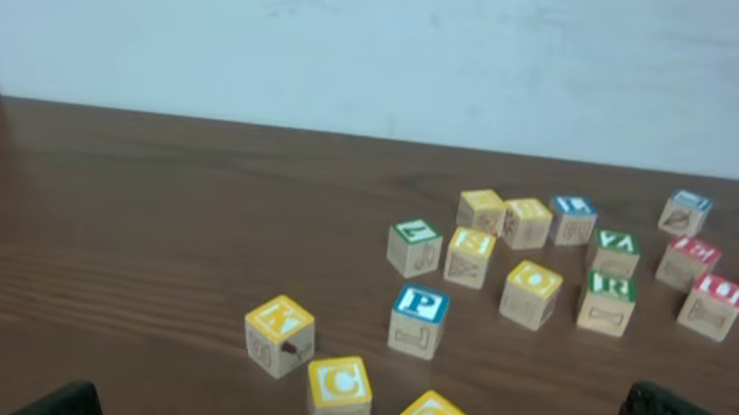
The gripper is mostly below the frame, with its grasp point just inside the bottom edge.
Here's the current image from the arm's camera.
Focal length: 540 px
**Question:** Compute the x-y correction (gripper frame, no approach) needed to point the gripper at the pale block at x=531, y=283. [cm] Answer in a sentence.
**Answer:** In the gripper's frame, pointing the fingers straight at the pale block at x=531, y=283 calls for a shift of 11.6 centimetres to the right and 12.1 centimetres down.

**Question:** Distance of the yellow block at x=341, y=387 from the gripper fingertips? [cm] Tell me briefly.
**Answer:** About 18.8 centimetres straight-line.

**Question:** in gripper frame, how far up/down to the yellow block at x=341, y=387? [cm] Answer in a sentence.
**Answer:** In the gripper's frame, the vertical correction needed to align with the yellow block at x=341, y=387 is 12.5 centimetres down.

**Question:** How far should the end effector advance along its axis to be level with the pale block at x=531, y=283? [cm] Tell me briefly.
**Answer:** Around 23.4 centimetres forward.

